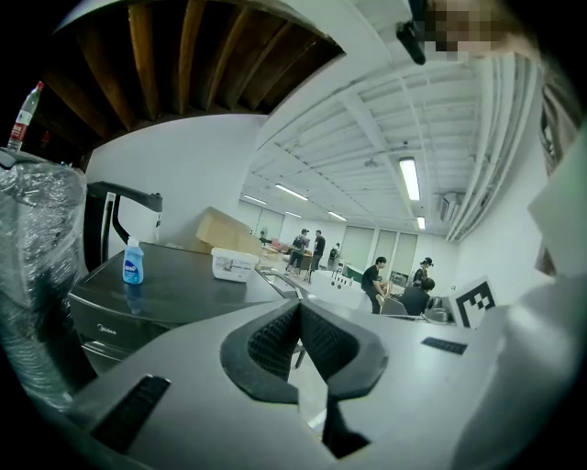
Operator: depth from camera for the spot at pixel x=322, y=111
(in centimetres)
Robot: Approx. 137.5 centimetres.
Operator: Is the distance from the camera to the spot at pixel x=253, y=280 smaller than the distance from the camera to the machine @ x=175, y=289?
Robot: No.
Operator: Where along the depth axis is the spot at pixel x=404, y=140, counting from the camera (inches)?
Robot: Approx. 52.0 inches.
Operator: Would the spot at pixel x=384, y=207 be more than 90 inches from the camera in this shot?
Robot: Yes.
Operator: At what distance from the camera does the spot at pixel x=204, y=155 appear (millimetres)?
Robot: Approx. 1225 millimetres.
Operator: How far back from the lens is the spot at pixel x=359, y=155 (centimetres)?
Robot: Approx. 200.5 centimetres.
